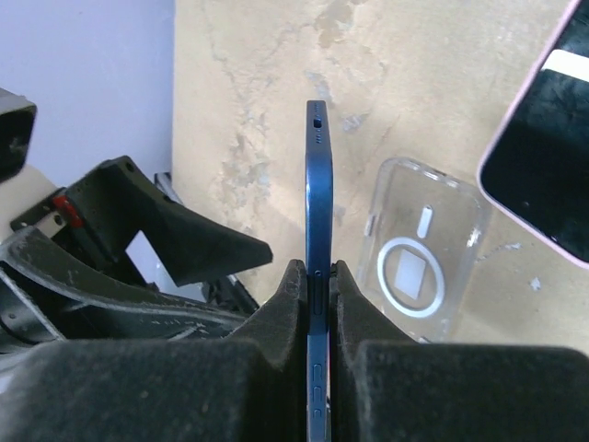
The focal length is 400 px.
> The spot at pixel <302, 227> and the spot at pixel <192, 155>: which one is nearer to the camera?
the spot at pixel <302, 227>
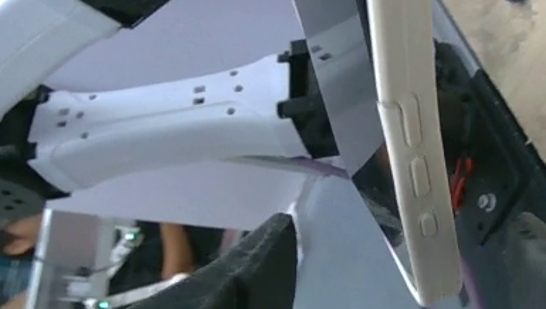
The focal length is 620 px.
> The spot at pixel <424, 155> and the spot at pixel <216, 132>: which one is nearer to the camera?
the spot at pixel <424, 155>
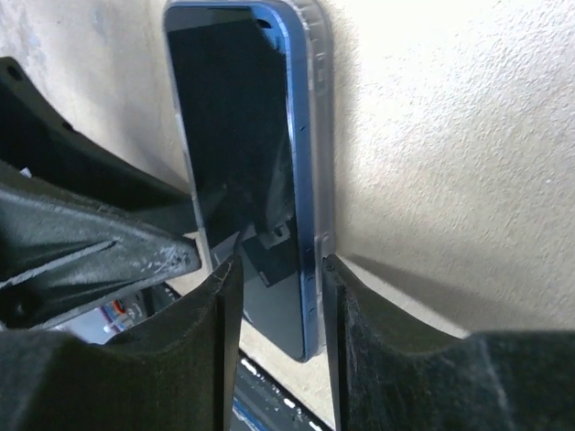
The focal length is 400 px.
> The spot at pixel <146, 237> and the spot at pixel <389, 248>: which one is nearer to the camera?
the spot at pixel <389, 248>
